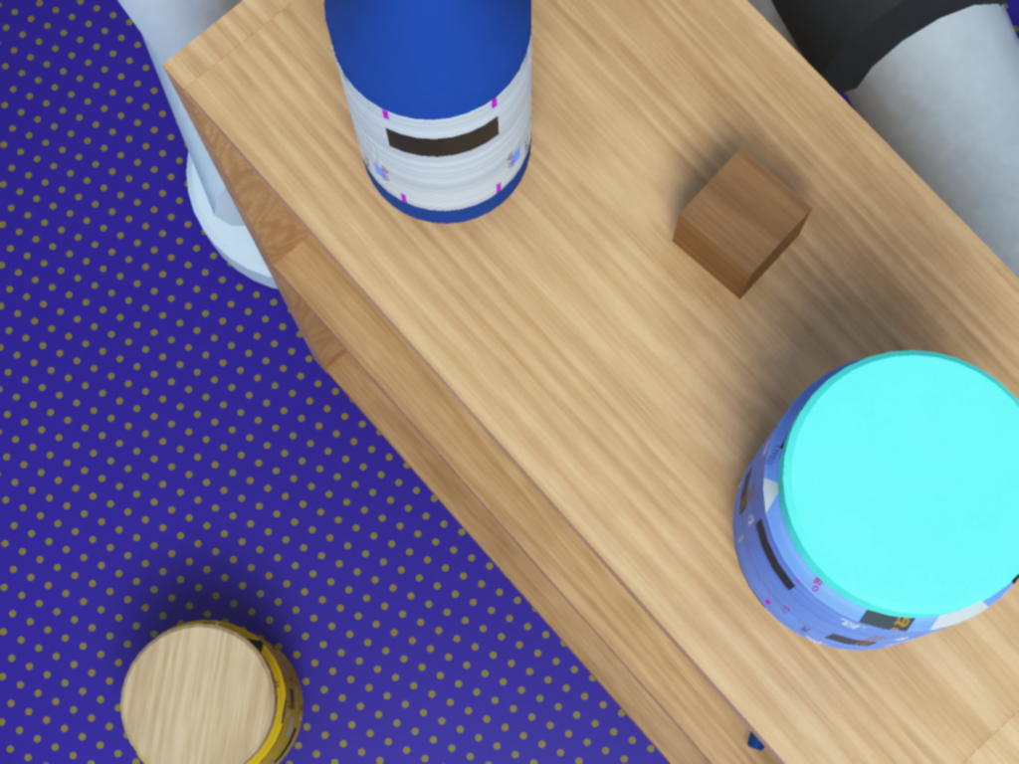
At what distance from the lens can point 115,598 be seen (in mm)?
1051

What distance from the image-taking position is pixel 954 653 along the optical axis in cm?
58.4

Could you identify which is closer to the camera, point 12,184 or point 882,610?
point 882,610

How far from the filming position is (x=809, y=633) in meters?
0.57

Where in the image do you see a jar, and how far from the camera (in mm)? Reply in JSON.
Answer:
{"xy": [211, 697], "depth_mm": 937}

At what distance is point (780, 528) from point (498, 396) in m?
0.13

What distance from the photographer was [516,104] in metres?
0.55

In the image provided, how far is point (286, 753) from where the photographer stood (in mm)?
1018

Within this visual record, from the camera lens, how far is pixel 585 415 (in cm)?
60.3

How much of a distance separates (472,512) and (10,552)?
0.28 metres

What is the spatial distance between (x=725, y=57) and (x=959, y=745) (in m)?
0.25

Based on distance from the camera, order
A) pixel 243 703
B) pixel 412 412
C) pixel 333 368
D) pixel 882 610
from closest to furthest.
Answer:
pixel 882 610 < pixel 412 412 < pixel 243 703 < pixel 333 368

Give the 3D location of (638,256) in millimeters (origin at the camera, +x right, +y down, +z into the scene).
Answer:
(44, -43, 614)

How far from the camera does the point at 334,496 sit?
1062mm

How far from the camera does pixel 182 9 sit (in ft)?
2.44

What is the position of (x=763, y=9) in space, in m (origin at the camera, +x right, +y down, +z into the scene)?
(0.119, -0.175, 0.834)

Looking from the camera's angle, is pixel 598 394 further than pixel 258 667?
No

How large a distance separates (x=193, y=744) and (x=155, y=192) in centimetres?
35.7
